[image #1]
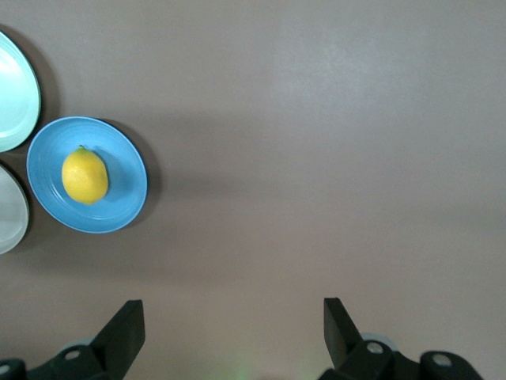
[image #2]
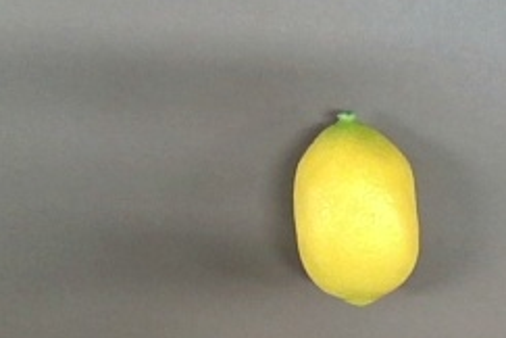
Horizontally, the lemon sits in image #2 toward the right.
